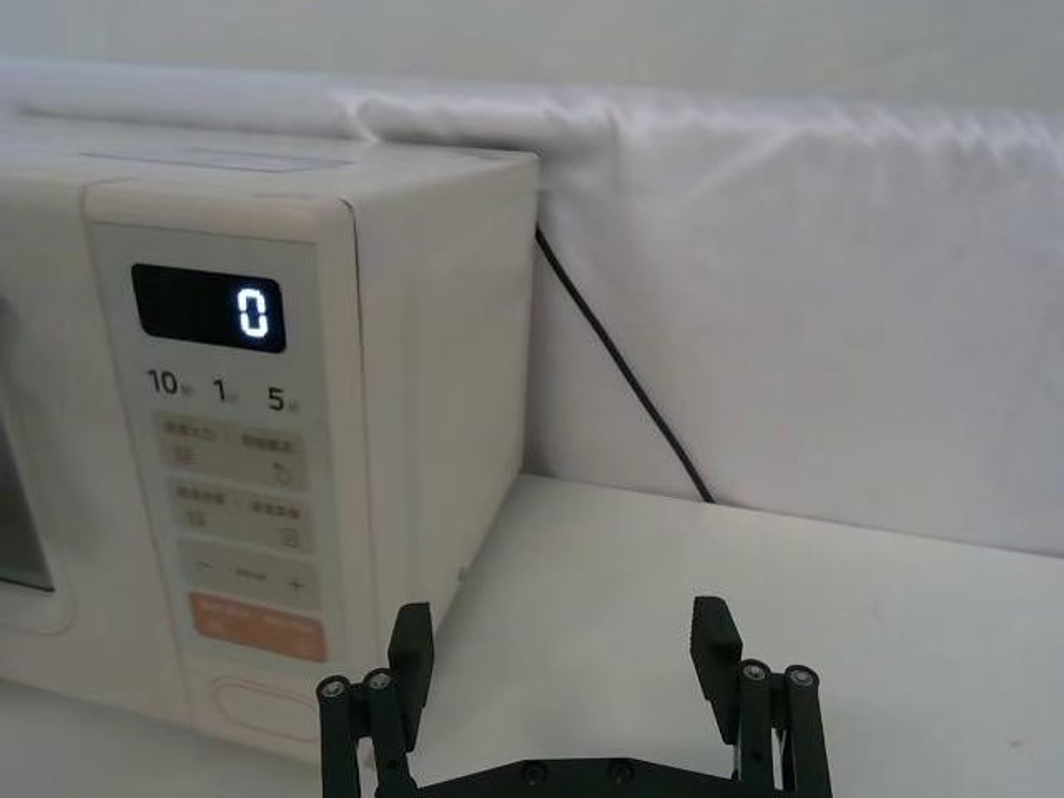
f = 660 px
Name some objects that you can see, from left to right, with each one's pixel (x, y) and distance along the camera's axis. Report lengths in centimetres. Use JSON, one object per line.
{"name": "white microwave oven", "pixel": [261, 398], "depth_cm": 21.3}
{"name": "white satin cloth", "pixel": [855, 315], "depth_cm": 43.9}

